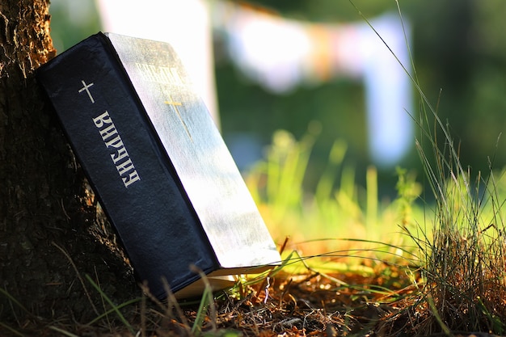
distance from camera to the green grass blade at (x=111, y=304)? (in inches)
30.2 inches
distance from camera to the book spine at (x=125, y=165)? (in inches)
32.3 inches
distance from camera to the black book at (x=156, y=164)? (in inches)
31.8 inches
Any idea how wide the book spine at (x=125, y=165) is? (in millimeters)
66 millimeters
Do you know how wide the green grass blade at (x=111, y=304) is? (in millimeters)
4 millimeters
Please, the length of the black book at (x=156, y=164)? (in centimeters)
24.7 centimeters
